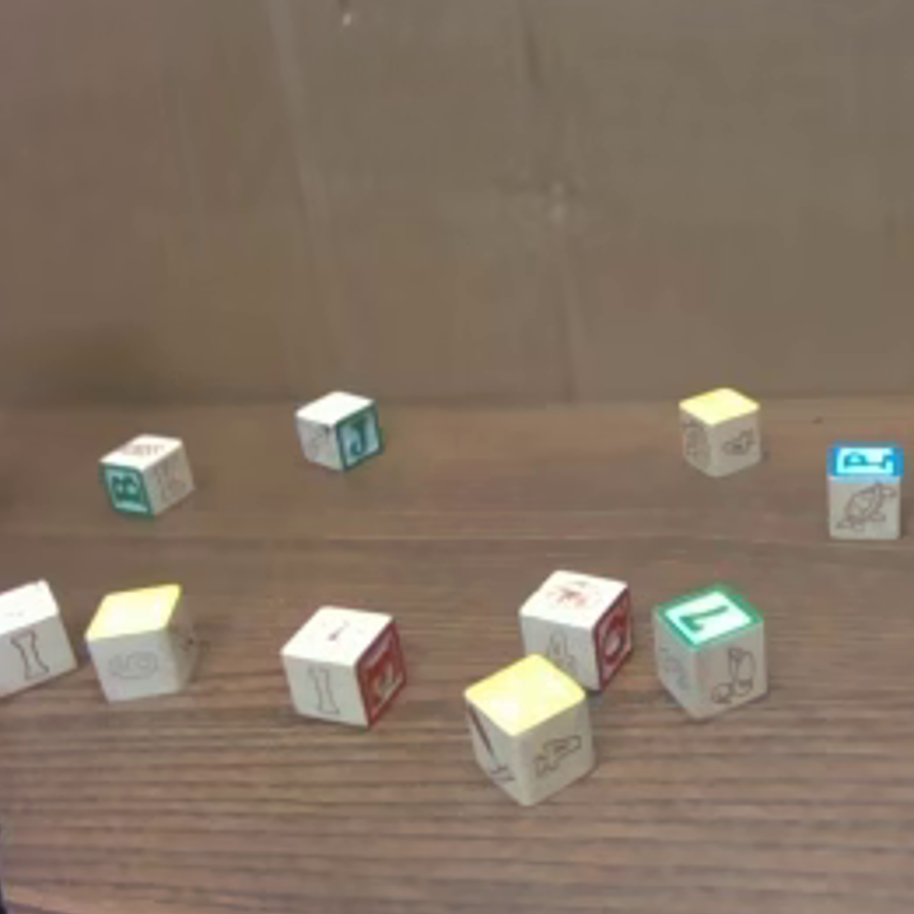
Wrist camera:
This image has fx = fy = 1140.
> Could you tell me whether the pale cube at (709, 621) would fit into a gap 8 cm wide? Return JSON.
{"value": true}
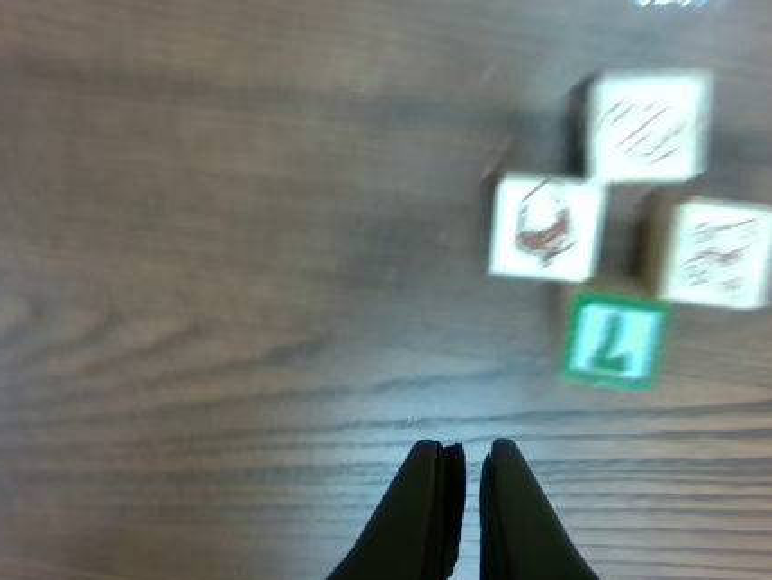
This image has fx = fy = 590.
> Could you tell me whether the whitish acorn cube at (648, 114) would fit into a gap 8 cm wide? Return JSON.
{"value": true}
